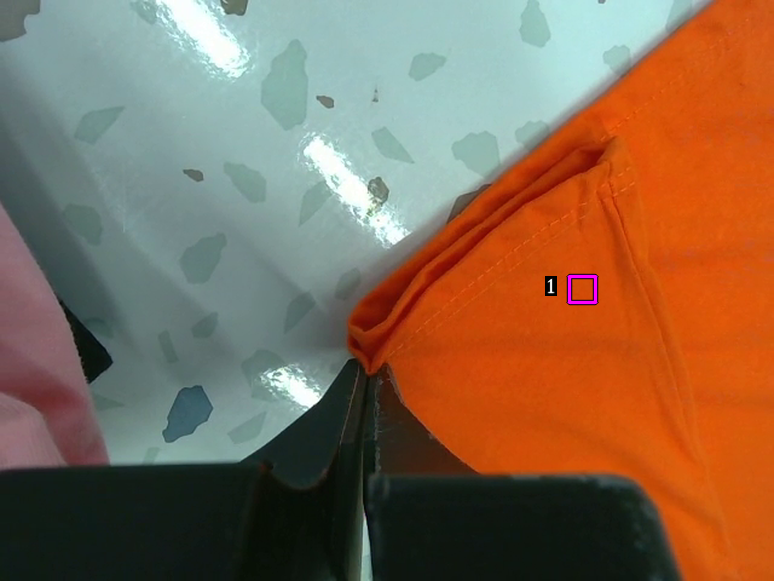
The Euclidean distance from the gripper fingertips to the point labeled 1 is 8.6 cm.
